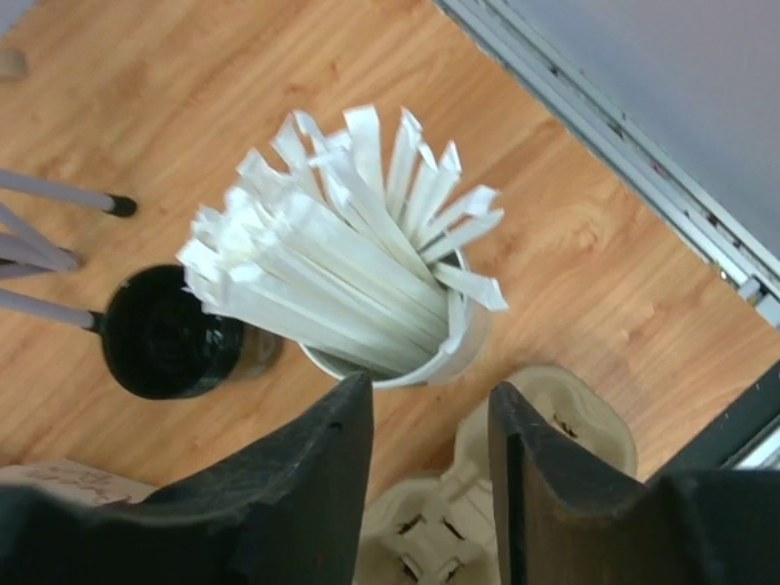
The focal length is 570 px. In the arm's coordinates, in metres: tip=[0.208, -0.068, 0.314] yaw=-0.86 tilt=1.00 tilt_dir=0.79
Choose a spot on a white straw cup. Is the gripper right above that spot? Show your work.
White straw cup: pixel (458, 352)
Going straight down, the gripper lands at: (495, 383)
Offset right in the picture ≈ -0.015 m
Offset up in the picture ≈ 0.018 m
Picture right, in the arm's axes = (cos(yaw), sin(yaw)) = (cos(-0.86), sin(-0.86)) = (0.652, -0.758)
Picture up, in the arm's axes = (-sin(yaw), cos(yaw)) = (0.758, 0.652)
Move = offset right * picture right + offset up * picture up = -0.015 * (0.652, -0.758) + 0.018 * (0.758, 0.652) = (0.004, 0.023) m
Goal = tip + move = (0.208, -0.068) + (0.004, 0.023) = (0.212, -0.045) m
Distance to move = sqrt(0.004^2 + 0.023^2) = 0.023 m
Lined up (within 0.02 m)? 0.023 >= 0.02, so no
